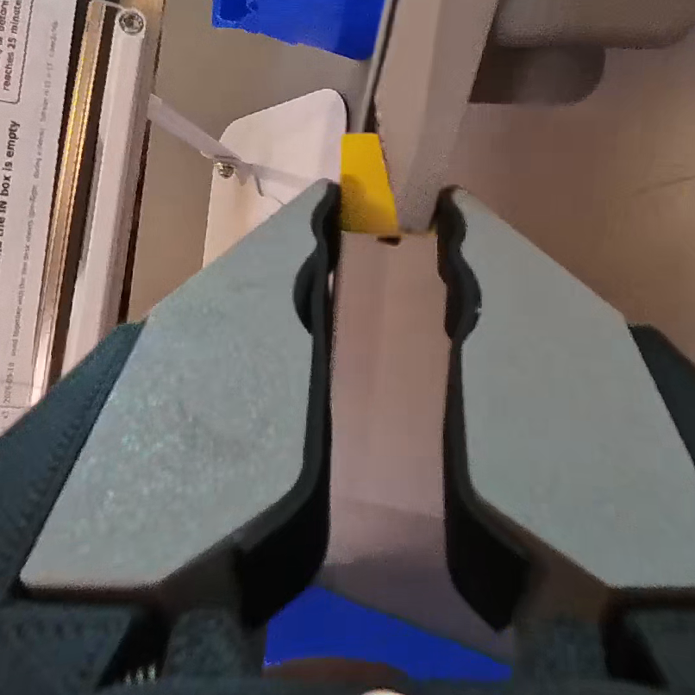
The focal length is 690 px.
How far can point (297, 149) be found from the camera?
47.8cm

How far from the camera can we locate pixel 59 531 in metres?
0.073

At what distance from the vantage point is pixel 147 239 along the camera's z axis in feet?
2.166

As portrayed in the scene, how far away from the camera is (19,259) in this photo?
351 millimetres

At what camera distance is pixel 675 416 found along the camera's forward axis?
0.081 m

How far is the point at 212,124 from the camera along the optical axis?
585 mm

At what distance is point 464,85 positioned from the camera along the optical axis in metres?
0.121
